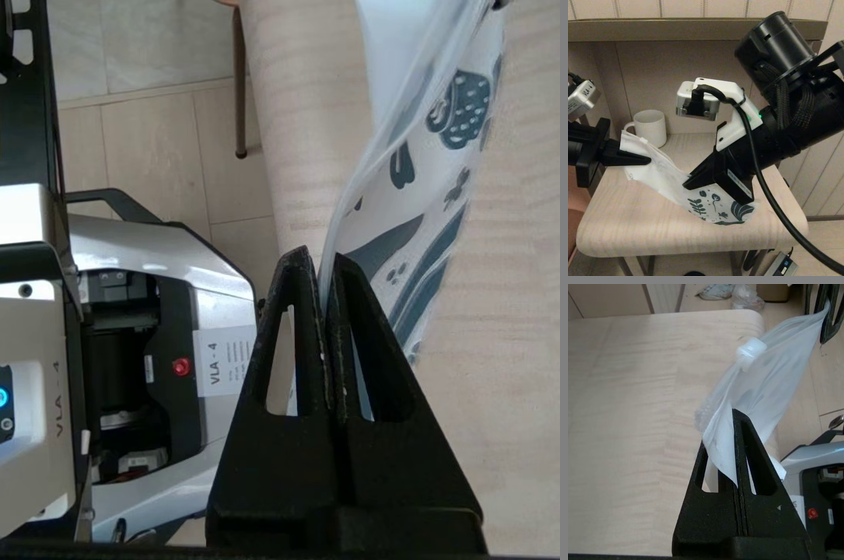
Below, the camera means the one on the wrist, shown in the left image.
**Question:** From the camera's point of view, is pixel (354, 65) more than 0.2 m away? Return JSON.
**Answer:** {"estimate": true}

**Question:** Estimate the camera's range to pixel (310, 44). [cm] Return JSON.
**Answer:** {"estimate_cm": 28.5}

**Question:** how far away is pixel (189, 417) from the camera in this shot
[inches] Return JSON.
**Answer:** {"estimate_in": 30.1}

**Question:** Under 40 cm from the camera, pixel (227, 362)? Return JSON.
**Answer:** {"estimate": false}

